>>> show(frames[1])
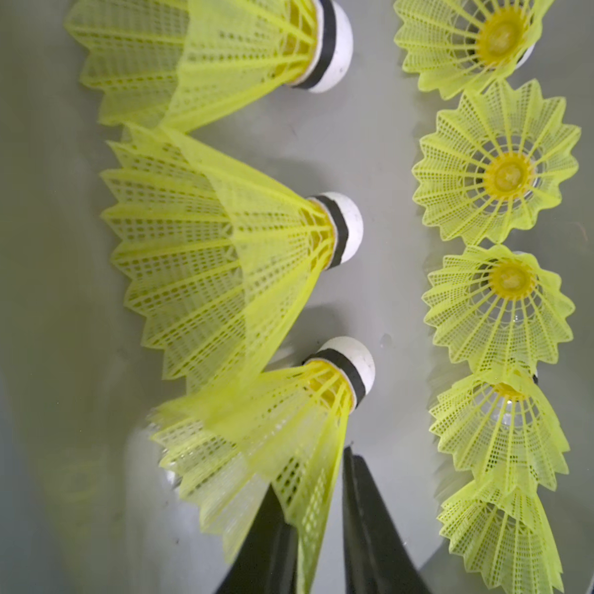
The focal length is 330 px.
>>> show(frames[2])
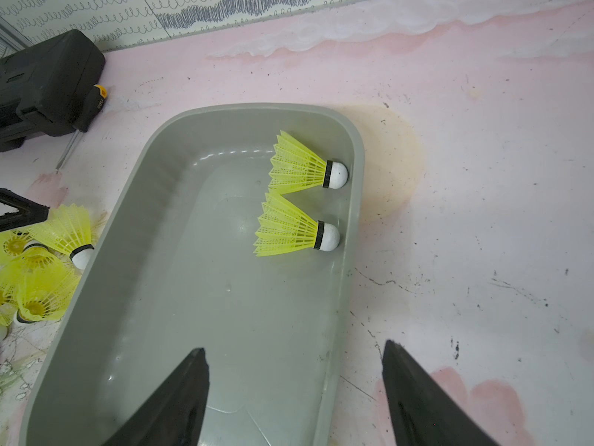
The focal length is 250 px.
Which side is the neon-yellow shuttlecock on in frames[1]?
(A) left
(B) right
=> (B)
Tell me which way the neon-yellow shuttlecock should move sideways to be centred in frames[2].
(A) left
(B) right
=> (B)
